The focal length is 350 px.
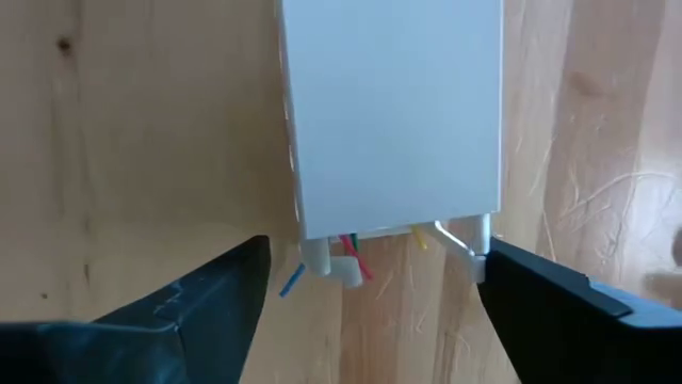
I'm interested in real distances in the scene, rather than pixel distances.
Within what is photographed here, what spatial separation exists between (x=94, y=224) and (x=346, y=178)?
96 mm

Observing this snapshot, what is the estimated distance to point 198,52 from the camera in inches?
4.45

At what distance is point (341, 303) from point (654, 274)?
156 mm

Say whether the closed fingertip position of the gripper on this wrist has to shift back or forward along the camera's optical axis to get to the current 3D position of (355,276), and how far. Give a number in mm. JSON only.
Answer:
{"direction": "forward", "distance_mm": 27}

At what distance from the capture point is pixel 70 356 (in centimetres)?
3.6

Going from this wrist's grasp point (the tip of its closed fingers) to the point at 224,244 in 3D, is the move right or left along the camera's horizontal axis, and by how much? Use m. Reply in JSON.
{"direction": "left", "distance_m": 0.053}

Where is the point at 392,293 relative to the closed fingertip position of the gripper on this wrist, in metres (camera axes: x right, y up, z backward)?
(0.011, -0.023, -0.034)

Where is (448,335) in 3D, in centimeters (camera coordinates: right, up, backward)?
(4.7, -6.3, -15.2)

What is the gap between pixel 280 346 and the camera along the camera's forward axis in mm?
139

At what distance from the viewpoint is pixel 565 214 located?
15.1 centimetres

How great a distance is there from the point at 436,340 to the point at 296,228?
8.1 cm

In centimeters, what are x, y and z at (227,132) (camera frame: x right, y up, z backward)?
(-3.9, 2.1, -12.0)

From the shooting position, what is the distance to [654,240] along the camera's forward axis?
16.3cm

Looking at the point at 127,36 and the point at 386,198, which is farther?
the point at 127,36

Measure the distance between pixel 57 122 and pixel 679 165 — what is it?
0.25 metres

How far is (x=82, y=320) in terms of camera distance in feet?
0.40

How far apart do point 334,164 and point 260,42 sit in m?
0.07

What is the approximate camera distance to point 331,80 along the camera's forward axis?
7.1 cm

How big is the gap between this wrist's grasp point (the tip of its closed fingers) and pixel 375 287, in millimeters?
38

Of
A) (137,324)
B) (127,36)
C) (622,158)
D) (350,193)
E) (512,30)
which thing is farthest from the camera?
(622,158)

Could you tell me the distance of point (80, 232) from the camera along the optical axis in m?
0.12

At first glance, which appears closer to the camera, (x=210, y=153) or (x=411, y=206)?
(x=411, y=206)

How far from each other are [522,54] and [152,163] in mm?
143

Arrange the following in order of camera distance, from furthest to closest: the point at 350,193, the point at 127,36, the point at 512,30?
the point at 512,30, the point at 127,36, the point at 350,193

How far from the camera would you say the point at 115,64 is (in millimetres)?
109

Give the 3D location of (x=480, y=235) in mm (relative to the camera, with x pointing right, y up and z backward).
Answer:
(40, -12, -98)
